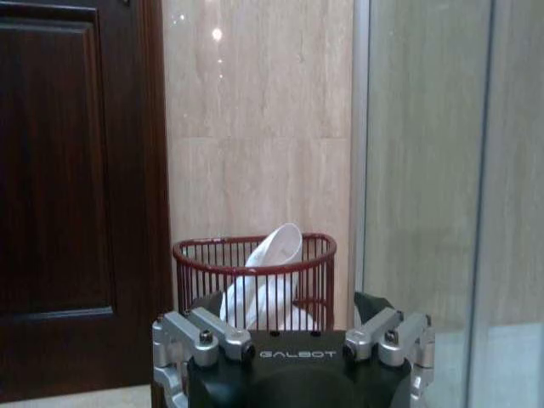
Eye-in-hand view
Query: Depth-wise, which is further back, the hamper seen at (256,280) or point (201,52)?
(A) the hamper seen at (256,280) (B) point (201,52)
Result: B
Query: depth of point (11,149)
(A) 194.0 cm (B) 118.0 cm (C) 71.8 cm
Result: C
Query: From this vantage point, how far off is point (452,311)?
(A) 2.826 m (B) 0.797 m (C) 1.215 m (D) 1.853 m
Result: B
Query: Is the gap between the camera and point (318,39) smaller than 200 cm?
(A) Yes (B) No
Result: A
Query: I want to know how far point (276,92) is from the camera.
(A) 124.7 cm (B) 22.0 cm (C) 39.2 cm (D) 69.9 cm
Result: D
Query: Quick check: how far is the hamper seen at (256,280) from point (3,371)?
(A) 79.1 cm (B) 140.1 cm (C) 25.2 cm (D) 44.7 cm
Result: A
